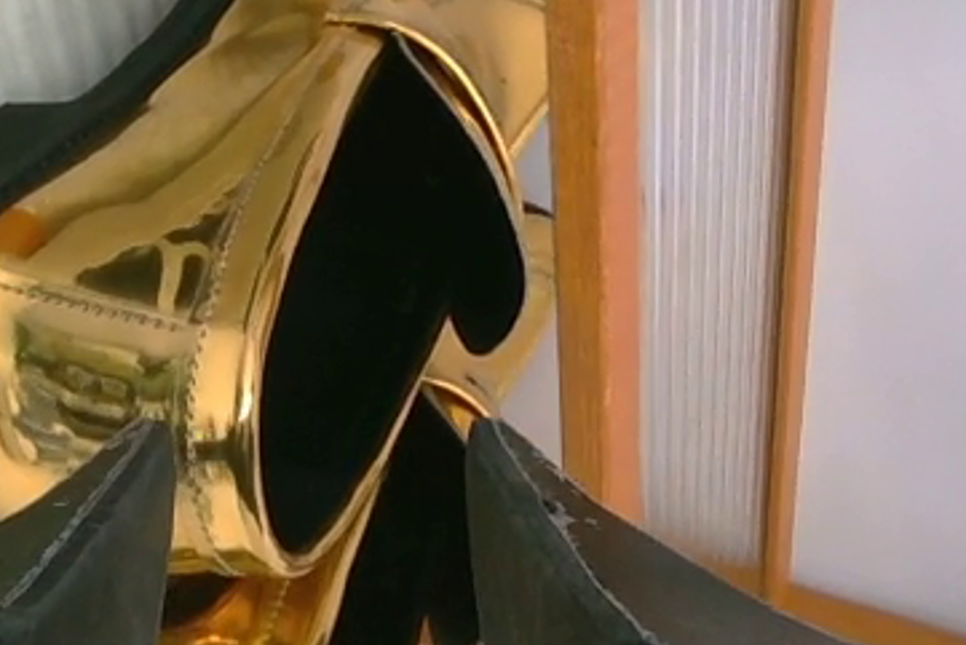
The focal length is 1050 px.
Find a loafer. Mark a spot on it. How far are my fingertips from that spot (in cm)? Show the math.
Where the fingertips would meet: pixel (318, 440), depth ≈ 14.9 cm
Loafer: pixel (223, 247), depth ≈ 16.8 cm
Ahead = object depth - fingertip depth = 16.8 - 14.9 = 1.9 cm
Right of the fingertips ≈ -1.6 cm
Down from the fingertips ≈ -2.8 cm
Total distance = √(ahead² + right² + down²) = √(1.9² + (-1.6)² + (-2.8)²) = 3.7 cm
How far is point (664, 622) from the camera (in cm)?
7.8
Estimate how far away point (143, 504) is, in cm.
12.0
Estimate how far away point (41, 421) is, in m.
0.166
